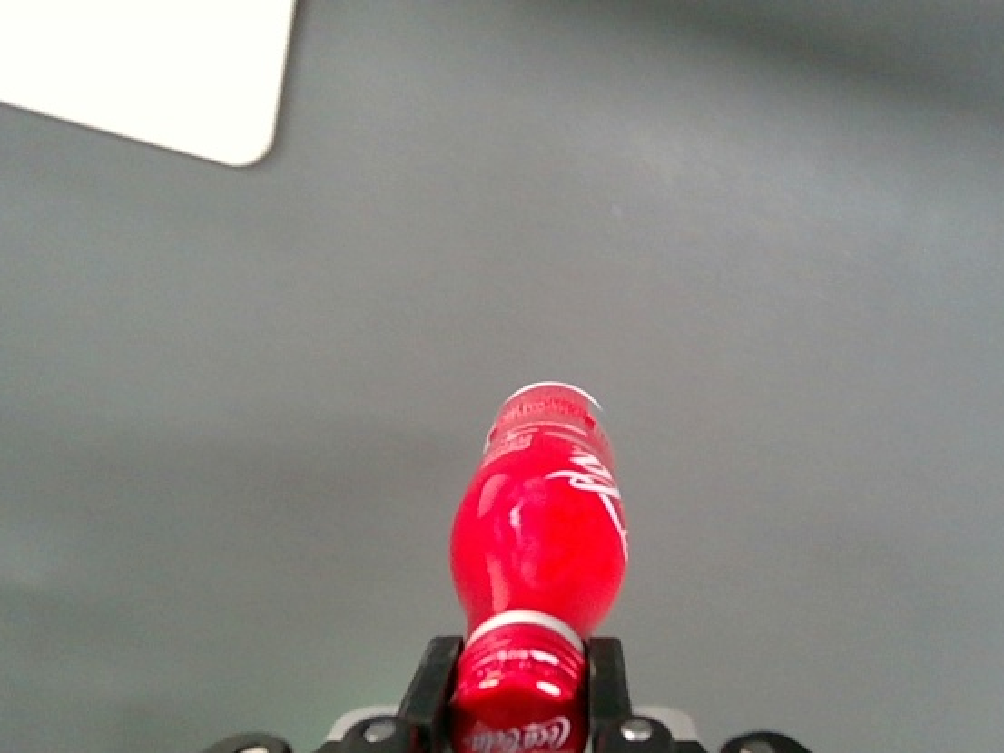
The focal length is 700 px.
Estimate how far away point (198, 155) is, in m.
0.592
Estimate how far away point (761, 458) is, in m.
0.688
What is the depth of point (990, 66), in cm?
61.0
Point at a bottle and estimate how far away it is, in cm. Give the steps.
Position in the image: (538, 530)
Endpoints: (456, 585), (620, 585)
Apparent span = 620 - 456 = 164 px
Real span ≈ 3.8 cm
Depth = focal length × real span / apparent span = 700 × 3.8 / 164 = 16.2 cm
